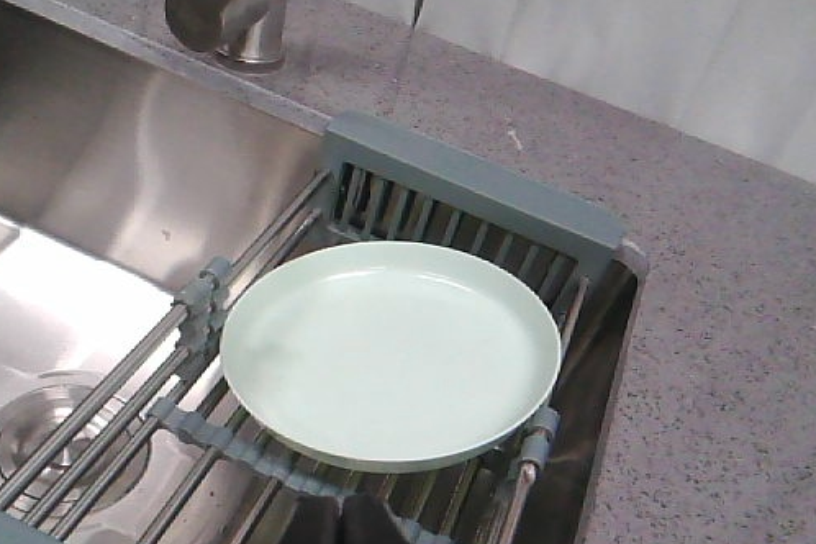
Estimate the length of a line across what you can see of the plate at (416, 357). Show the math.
Actual span ≈ 17.5 cm
Edges: (222, 357), (559, 357)
Apparent span = 559 - 222 = 337 px
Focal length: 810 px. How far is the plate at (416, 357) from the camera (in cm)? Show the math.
Depth = focal length * actual span / apparent span = 810 * 17.5 / 337 = 42.1 cm
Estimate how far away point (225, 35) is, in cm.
47.9
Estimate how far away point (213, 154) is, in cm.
56.5
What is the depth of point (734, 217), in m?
0.530
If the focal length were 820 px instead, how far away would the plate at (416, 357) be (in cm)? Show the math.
Depth = focal length * actual span / apparent span = 820 * 17.5 / 337 = 42.6 cm
